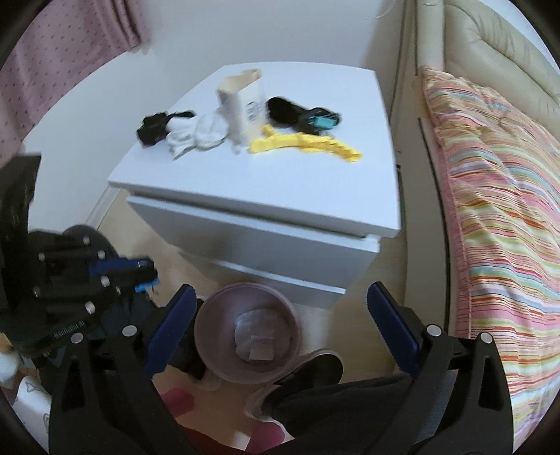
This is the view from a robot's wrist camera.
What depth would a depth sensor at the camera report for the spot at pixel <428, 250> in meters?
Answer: 0.383
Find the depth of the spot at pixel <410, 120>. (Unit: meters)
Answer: 0.553
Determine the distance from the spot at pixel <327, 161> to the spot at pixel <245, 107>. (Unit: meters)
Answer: 0.093
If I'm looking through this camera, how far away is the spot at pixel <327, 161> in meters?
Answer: 0.193
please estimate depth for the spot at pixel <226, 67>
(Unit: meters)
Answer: 0.391
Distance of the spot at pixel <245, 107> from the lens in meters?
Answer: 0.176
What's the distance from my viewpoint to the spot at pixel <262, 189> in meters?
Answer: 0.182
